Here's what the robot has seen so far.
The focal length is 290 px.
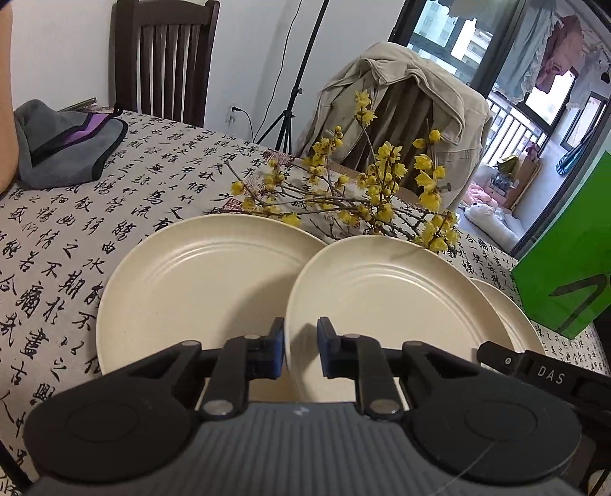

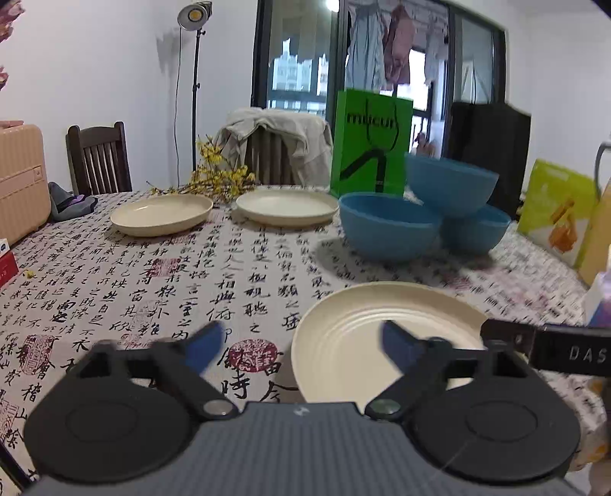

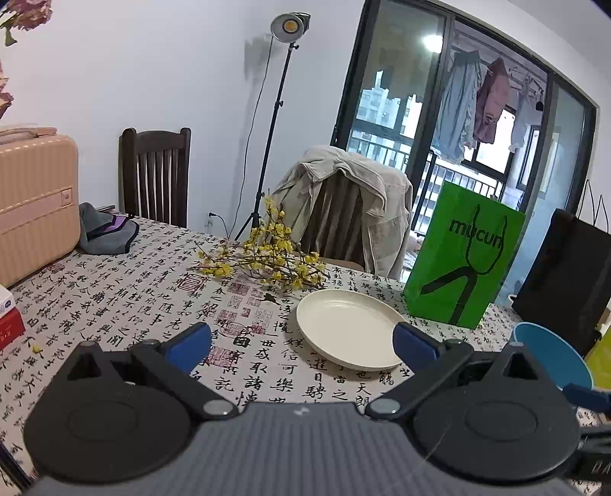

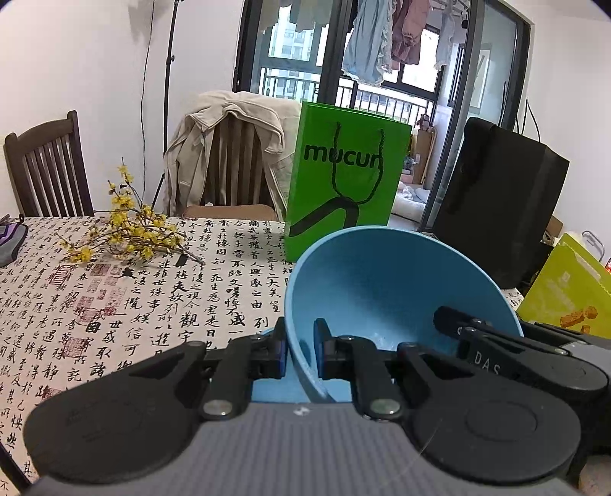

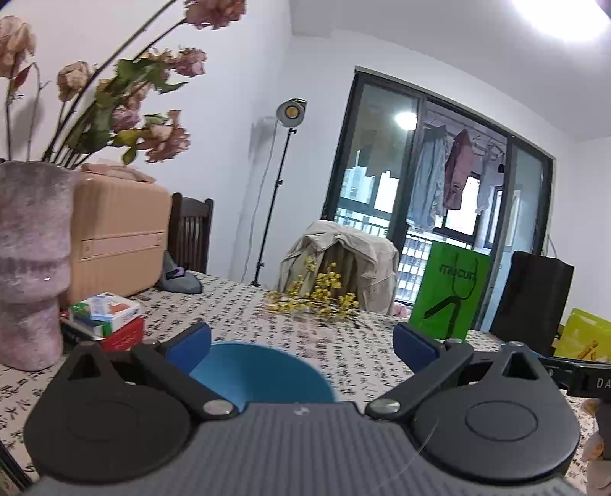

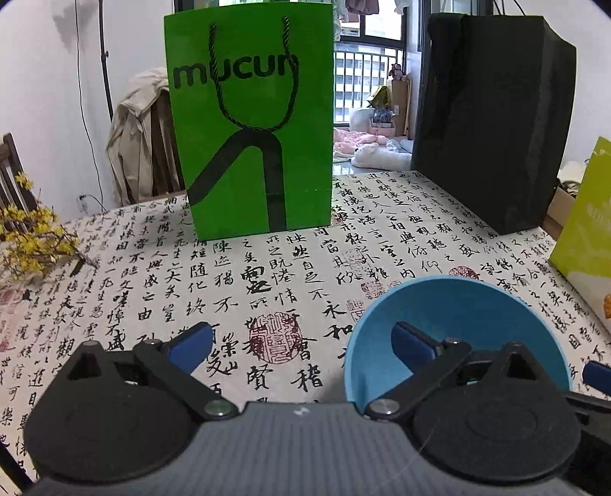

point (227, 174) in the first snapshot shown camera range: 33.6 centimeters
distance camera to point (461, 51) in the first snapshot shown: 130.2 centimeters
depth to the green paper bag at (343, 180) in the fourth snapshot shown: 45.6 centimeters
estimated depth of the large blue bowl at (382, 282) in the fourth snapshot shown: 21.5 centimeters
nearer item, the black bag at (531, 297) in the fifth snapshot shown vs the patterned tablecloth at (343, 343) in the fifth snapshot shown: the patterned tablecloth
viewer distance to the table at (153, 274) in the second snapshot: 33.3 centimeters
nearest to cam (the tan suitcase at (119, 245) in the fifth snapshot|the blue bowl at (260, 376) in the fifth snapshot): the blue bowl
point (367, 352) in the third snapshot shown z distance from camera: 43.4 centimeters
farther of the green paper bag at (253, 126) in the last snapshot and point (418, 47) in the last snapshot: point (418, 47) in the last snapshot
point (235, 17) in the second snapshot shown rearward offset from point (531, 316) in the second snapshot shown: 121.5 centimeters
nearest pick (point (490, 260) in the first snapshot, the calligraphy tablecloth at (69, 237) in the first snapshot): the calligraphy tablecloth at (69, 237) in the first snapshot
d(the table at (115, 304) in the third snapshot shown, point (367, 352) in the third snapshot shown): 41.7 centimeters
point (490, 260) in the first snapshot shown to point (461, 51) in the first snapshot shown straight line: 177.7 centimeters
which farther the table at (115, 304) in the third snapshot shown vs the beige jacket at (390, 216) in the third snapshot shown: the beige jacket
